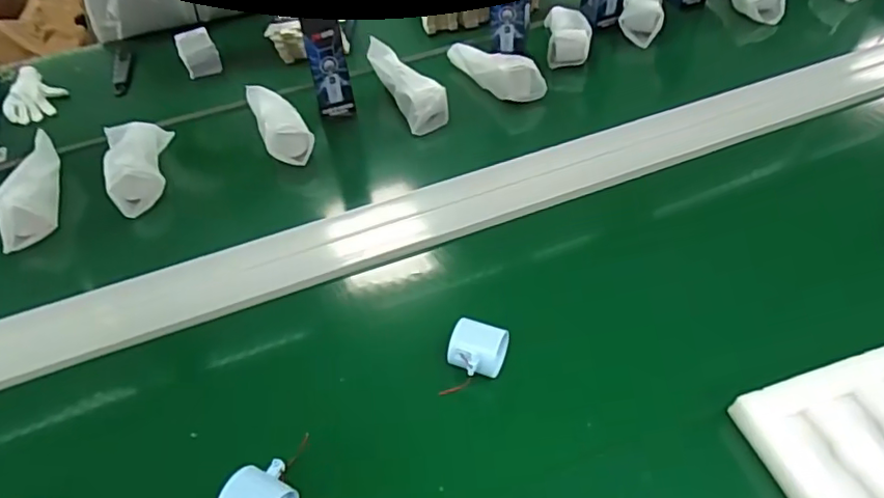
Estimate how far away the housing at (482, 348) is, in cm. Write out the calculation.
Edges: (449, 341), (505, 358)
Physical size ≈ 6.5 cm
Size in the image = √((505 − 449)² + (358 − 341)²) = 59 px
Focal length ≈ 610 px
Depth = focal length × physical size / size in the image = 610 × 6.5 / 59 = 67.2 cm
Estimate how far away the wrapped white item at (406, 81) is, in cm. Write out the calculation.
Edges: (371, 35), (429, 133)
Physical size ≈ 19.2 cm
Size in the image = √((429 − 371)² + (133 − 35)²) = 114 px
Depth = focal length × physical size / size in the image = 610 × 19.2 / 114 = 102.7 cm
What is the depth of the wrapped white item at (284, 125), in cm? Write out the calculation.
Edges: (250, 84), (305, 165)
Physical size ≈ 16.0 cm
Size in the image = √((305 − 250)² + (165 − 84)²) = 98 px
Depth = focal length × physical size / size in the image = 610 × 16.0 / 98 = 99.6 cm
